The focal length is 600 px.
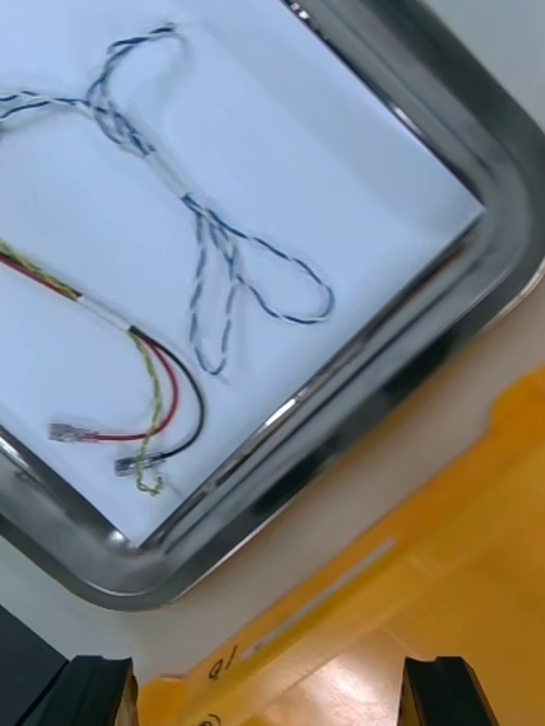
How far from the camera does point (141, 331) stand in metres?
0.250

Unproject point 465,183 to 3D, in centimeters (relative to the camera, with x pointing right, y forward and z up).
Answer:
(6.9, 21.7, 6.4)

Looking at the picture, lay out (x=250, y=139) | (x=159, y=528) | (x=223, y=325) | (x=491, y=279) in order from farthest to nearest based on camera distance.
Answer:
(x=159, y=528)
(x=223, y=325)
(x=250, y=139)
(x=491, y=279)

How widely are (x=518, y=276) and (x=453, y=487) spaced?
0.078 metres

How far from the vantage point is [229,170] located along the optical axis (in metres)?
0.227

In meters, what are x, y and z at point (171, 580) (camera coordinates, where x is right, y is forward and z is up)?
(-0.043, 0.252, -0.093)

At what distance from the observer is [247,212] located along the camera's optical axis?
23.1cm

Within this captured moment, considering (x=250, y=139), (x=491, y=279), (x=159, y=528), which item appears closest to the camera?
(x=491, y=279)

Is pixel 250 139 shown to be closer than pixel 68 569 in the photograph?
Yes

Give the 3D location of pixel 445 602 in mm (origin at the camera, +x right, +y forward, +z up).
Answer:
(80, 271, -111)

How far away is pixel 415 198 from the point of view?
222mm

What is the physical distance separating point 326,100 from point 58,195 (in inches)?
4.32

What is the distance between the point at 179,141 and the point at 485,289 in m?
0.124

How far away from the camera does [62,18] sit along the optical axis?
219 mm

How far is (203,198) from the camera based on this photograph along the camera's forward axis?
23.1 centimetres

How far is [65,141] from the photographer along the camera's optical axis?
231 millimetres

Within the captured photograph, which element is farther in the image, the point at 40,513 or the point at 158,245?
the point at 40,513

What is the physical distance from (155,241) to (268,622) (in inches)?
7.02

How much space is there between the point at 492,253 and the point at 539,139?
39 mm

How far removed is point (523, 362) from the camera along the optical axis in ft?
0.779

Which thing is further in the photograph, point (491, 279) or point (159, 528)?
point (159, 528)

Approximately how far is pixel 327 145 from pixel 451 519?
0.138m

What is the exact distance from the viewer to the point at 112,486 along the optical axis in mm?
274
